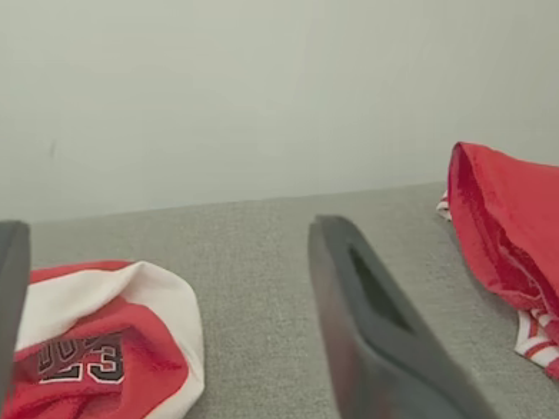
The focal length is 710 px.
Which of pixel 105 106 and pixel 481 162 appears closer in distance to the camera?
pixel 481 162

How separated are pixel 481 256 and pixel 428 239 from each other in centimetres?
4.6

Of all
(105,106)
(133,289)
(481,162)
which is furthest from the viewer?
(105,106)

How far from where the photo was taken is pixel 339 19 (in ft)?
1.953

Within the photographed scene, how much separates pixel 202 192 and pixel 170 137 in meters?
0.059

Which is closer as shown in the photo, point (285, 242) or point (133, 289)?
point (133, 289)

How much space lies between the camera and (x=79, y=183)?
631 mm

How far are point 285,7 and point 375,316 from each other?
0.526 meters

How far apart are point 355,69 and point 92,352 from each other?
394mm

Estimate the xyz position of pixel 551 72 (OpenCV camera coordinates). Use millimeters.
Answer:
(229, -118, 632)

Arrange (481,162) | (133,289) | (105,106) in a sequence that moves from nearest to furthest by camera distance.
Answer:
1. (133,289)
2. (481,162)
3. (105,106)

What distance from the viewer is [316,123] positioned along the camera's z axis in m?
0.630

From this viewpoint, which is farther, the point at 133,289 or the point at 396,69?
the point at 396,69

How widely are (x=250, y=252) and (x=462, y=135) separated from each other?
12.10 inches

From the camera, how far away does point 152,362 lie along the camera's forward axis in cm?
29.1

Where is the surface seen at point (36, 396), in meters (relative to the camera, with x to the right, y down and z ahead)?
(-0.098, 0.076, 0.274)

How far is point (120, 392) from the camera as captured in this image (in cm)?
28.4

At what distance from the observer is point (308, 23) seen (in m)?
0.594

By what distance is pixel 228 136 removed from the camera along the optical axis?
2.054 feet

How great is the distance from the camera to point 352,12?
1.950 ft

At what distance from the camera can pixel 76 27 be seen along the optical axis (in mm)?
576

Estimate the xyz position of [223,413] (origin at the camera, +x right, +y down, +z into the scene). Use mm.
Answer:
(-24, 86, 293)

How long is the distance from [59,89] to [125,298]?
33.8 centimetres
